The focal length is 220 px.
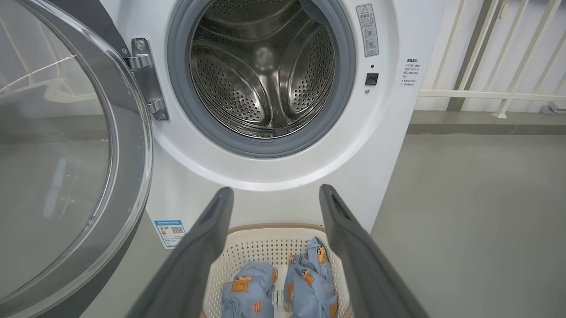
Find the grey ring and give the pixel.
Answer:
(177, 93)

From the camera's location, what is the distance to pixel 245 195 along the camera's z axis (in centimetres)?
48.7

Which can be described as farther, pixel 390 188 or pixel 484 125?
pixel 484 125

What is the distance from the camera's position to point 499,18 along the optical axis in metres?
1.075

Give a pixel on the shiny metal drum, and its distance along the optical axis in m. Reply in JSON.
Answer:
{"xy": [260, 75], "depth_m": 0.691}

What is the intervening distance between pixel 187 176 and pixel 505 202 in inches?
42.14

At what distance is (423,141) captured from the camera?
1.193m

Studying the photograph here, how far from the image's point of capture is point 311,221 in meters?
0.553

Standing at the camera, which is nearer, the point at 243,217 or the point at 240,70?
the point at 243,217

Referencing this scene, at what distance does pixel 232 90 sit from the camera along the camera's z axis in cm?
69.5

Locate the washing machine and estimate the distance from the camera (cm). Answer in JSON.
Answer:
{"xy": [394, 141], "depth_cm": 44.5}

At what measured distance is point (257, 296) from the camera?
0.429m

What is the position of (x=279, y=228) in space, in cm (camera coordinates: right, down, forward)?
(-0.8, 17.2, 50.9)

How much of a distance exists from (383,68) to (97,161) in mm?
454

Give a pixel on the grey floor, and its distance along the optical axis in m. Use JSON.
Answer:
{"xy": [477, 212], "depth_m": 0.720}

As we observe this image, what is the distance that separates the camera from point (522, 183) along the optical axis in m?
0.856

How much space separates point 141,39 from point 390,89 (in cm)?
42.2

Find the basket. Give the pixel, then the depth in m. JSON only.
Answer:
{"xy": [265, 242], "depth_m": 0.522}

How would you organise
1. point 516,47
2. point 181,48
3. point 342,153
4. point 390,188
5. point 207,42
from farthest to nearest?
1. point 516,47
2. point 390,188
3. point 207,42
4. point 342,153
5. point 181,48

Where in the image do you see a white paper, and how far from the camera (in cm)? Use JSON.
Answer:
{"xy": [278, 302], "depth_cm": 47.7}

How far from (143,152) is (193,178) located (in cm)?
20.3

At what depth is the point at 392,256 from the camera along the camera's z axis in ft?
1.896

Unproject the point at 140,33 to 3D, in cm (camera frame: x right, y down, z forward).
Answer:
(-21.6, -18.6, 31.9)
